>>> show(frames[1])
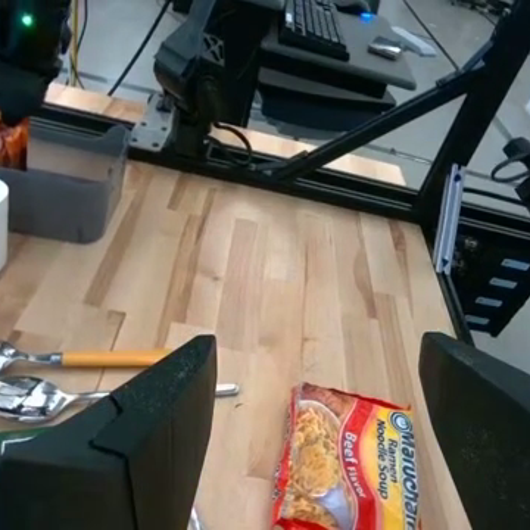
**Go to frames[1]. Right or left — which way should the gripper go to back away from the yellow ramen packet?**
Left

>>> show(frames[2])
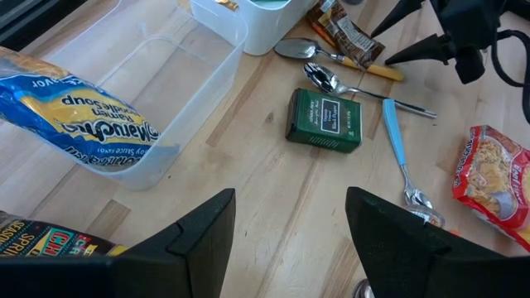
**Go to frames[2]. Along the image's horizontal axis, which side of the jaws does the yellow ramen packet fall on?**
Left

